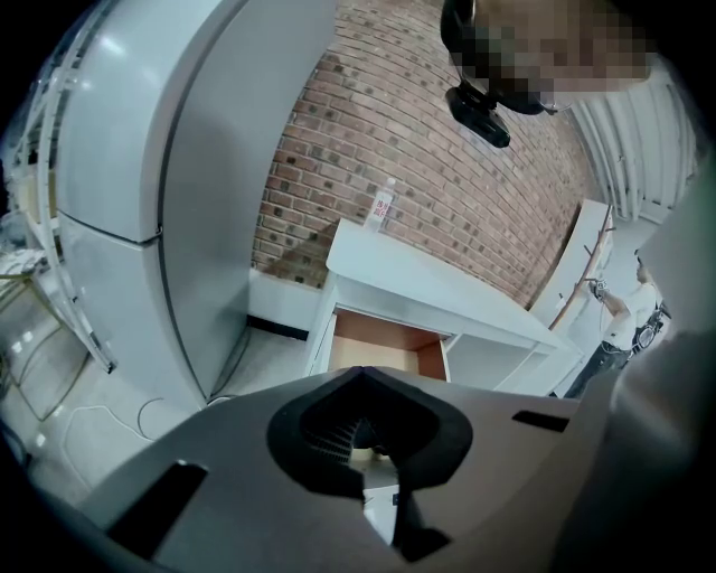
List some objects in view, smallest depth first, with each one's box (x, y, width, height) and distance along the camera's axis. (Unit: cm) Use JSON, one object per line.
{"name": "white cabinet", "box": [305, 220, 275, 175], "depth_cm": 29.0}
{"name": "clear plastic bottle", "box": [364, 178, 32, 54], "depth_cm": 63.6}

